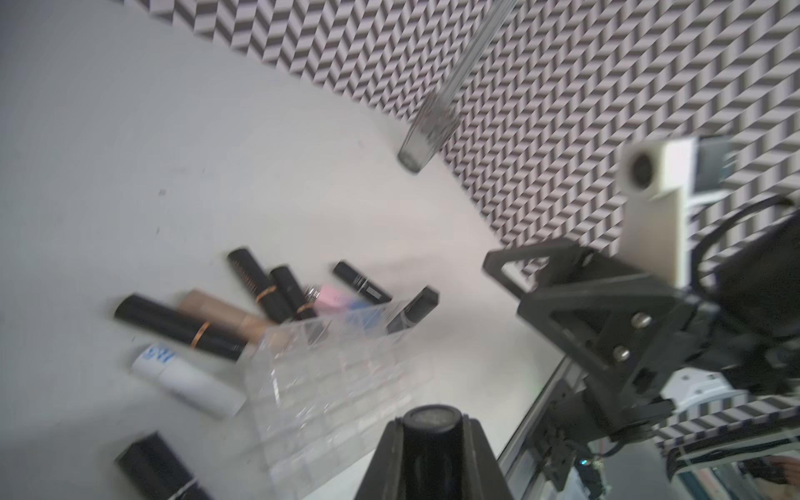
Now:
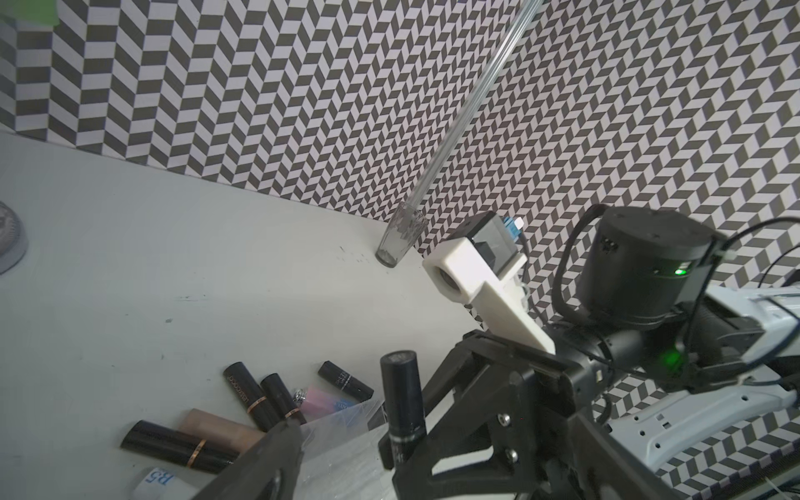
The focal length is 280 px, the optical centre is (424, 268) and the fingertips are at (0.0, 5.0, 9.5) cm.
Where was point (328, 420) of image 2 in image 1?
[343, 318]
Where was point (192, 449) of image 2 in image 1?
[195, 330]
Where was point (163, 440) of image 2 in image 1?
[162, 317]
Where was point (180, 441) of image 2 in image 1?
[181, 320]
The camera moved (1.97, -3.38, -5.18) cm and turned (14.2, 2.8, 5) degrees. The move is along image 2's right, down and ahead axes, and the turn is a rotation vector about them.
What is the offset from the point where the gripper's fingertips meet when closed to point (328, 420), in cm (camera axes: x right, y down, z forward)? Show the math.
Same point in image 1: (343, 318)
Lens distortion: small, but non-square pixels can throw off triangulation
Estimated depth ≈ 30.2 cm
Right of the camera ≈ -10.5 cm
Down from the camera ≈ 15.3 cm
From the fingertips = (right, down, depth) - fingertips = (-10.5, 15.3, 30.2) - (0.0, 5.0, 9.5) = (-10.5, 10.3, 20.7) cm
Between the fingers? no
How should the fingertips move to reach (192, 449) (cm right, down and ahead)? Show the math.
Same point in image 1: (195, 330)
Lens distortion: small
With the camera's turn undone = (195, 330) rotated by (-14.2, -2.8, -5) degrees = (155, 438)
Disparity in x = 155 - 192 = -37 px
Pixels from centre = 155 - 424 = -269 px
Depth = (focal length · move right - pixels from centre · move ahead) / disparity = (280 · 1.97 - (-269) · (-5.18)) / (-37) = (551.6 - 1393.42) / (-37) = -841.82 / (-37) = 22.8 cm
Right of the camera ≈ -19.2 cm
Down from the camera ≈ 13.8 cm
From the fingertips = (right, down, depth) - fingertips = (-19.2, 13.8, 22.8) - (0.0, 5.0, 9.5) = (-19.2, 8.8, 13.3) cm
Between the fingers? no
